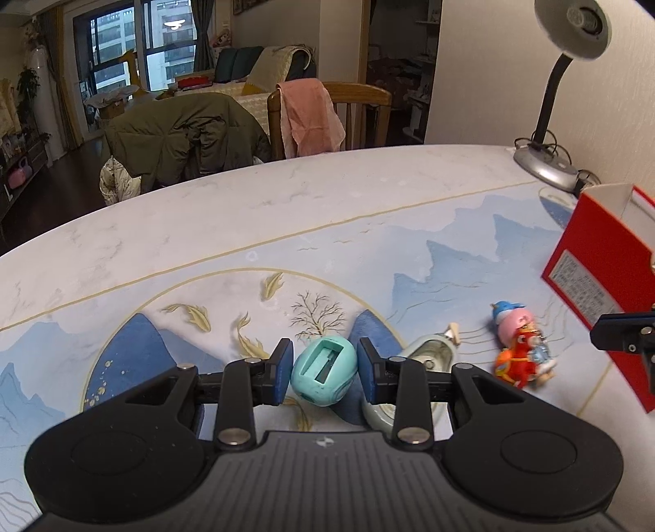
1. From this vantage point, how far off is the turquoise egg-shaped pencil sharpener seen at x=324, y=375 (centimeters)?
Depth: 14 centimeters.
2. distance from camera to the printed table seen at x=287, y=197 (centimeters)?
About 36 centimeters from the camera.
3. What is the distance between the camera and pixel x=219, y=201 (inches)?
Somewhere near 14 inches.
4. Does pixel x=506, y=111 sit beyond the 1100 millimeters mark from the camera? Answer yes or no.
no
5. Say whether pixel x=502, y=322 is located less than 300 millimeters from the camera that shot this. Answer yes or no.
yes
